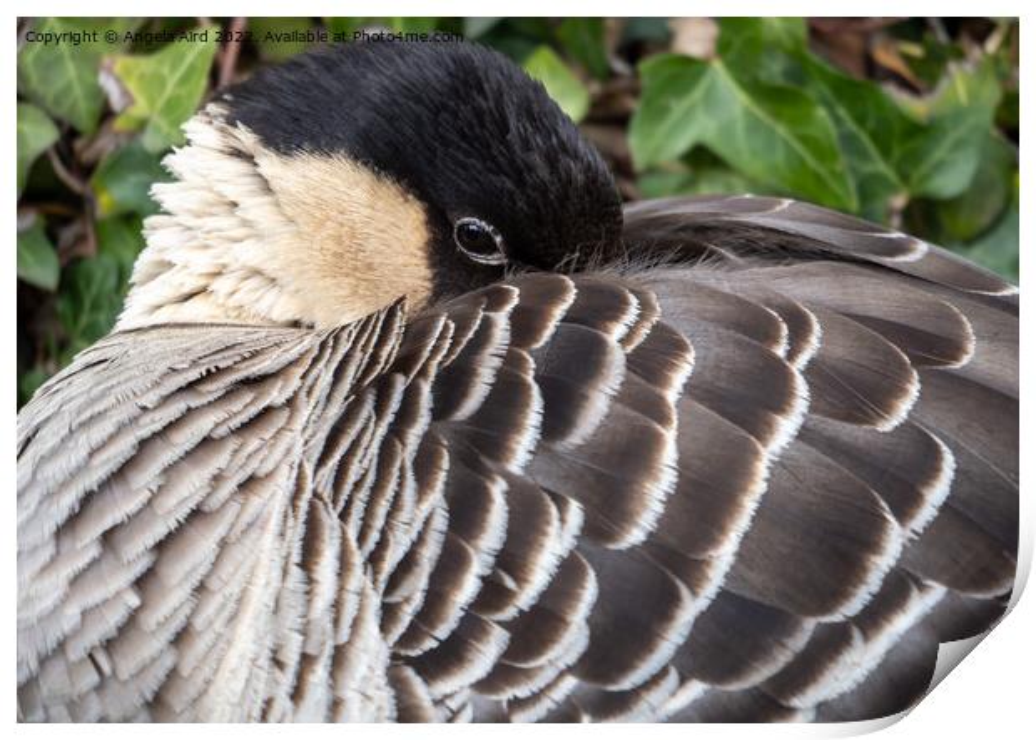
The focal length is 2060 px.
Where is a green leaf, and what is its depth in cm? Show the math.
Position in the image: (739, 127)
Edges: (644, 91), (848, 171)
Apparent span = sqrt((848 - 644)^2 + (171 - 91)^2) = 219 px
True span: about 5.8 cm
Depth = focal length * true span / apparent span = 2060 * 5.8 / 219 = 54.6 cm
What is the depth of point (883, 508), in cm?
42.9
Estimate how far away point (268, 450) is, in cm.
44.3
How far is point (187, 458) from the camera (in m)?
0.442
